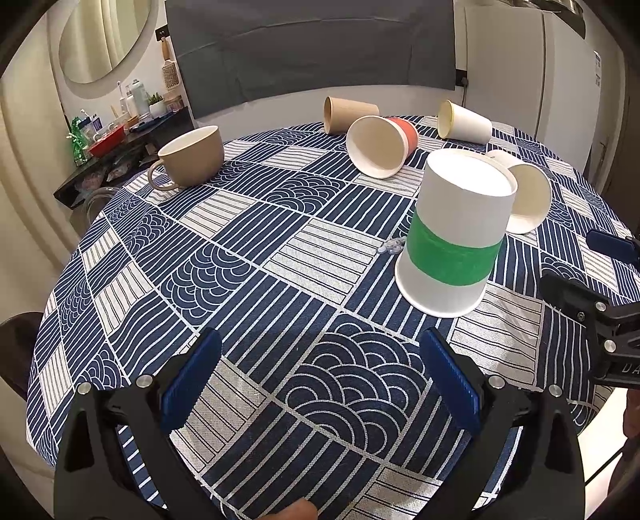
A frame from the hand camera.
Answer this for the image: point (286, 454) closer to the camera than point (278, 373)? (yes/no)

Yes

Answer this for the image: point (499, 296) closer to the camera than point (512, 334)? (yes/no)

No

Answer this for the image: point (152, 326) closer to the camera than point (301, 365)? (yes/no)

No

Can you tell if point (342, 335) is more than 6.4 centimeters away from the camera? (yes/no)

Yes

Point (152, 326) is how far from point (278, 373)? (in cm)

11.8

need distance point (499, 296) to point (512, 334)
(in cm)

3.4

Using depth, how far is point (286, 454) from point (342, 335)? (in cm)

8.3

